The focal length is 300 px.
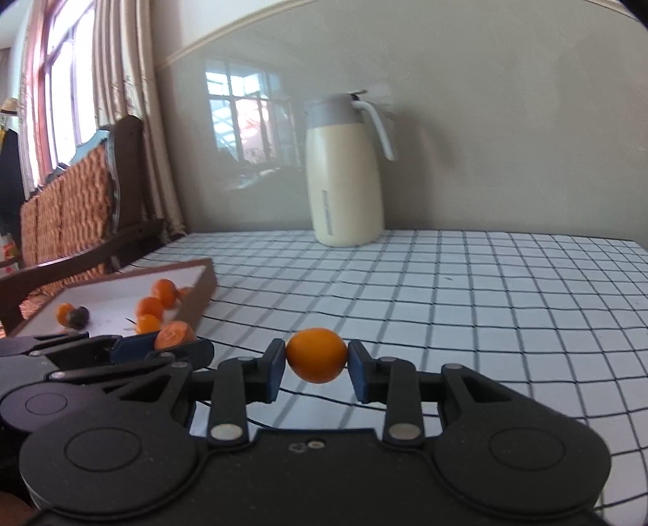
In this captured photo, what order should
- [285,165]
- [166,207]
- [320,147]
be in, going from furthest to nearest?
1. [166,207]
2. [285,165]
3. [320,147]

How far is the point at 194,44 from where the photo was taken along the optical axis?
0.601m

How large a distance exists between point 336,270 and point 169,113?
723 mm

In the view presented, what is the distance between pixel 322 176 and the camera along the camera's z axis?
49.5 centimetres

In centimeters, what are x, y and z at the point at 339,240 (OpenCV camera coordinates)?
(3.5, -6.1, 52.6)

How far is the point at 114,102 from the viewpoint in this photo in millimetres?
687

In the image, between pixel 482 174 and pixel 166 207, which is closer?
pixel 482 174

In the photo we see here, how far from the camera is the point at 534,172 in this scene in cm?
45.2

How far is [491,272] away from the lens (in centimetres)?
37.0

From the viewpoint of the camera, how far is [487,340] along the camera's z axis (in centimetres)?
25.0

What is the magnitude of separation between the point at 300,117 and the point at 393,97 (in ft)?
0.687

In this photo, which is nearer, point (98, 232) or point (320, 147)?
point (320, 147)

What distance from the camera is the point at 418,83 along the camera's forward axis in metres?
0.477

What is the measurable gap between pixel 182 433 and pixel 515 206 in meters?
0.631

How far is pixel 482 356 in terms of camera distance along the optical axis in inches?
9.15

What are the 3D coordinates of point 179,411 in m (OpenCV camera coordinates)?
(-0.037, 0.036, 0.067)

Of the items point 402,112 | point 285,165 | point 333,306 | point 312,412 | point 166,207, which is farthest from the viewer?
point 166,207

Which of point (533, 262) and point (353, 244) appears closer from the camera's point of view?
point (533, 262)

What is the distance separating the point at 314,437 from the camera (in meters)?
0.056

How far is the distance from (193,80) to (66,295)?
631 millimetres

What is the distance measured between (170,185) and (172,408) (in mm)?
883

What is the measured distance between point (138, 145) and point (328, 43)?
600 mm

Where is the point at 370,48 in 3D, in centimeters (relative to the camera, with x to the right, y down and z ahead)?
(10.5, -45.9, 47.8)
